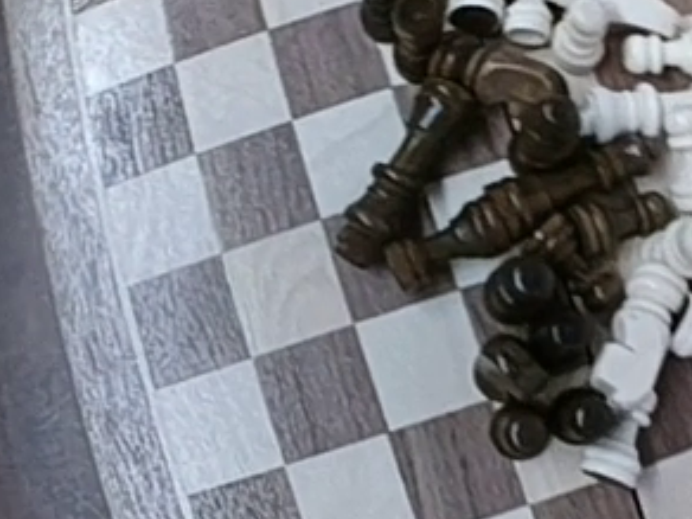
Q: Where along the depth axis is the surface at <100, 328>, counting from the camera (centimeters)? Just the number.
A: 22.7
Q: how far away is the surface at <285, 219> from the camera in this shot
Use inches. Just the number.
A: 8.9
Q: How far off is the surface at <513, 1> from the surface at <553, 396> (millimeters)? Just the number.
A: 113
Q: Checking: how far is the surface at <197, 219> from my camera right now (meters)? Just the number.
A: 0.228
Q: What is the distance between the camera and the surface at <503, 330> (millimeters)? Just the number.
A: 212
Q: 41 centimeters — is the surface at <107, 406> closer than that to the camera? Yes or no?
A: Yes.
